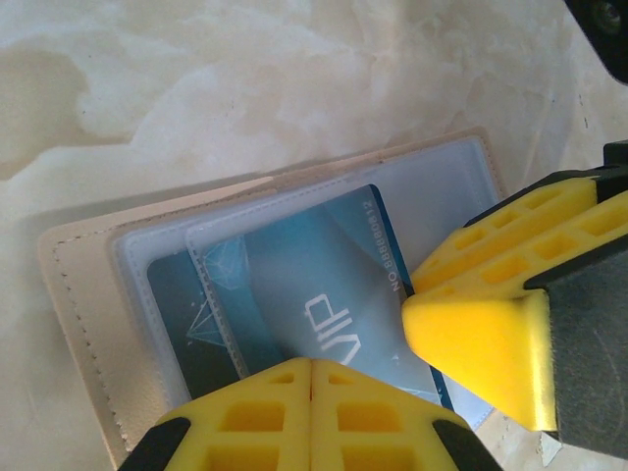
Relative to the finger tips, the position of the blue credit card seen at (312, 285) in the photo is higher.
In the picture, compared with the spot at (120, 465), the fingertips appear higher.
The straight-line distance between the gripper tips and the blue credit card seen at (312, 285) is 2 centimetres.
